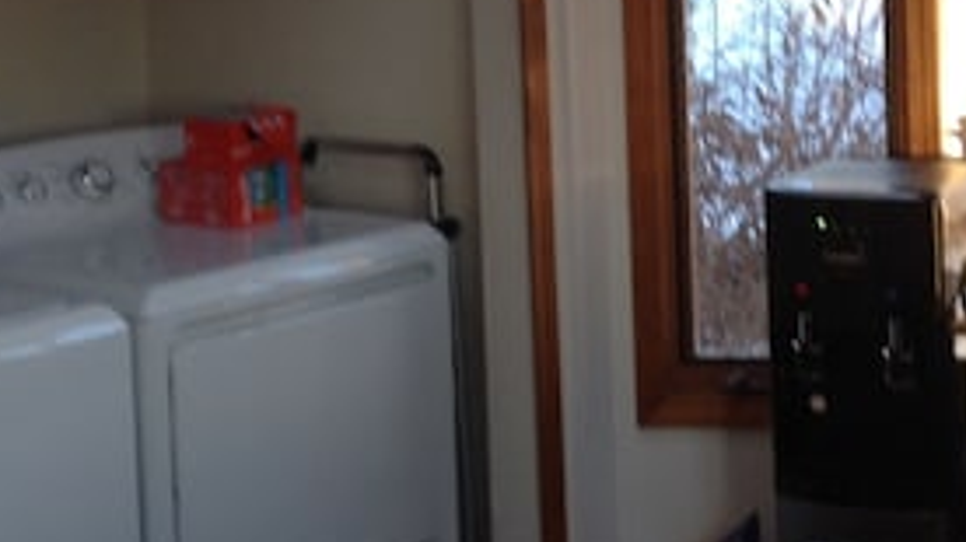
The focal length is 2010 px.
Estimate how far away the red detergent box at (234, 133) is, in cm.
384.9
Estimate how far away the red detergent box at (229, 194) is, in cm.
385.0
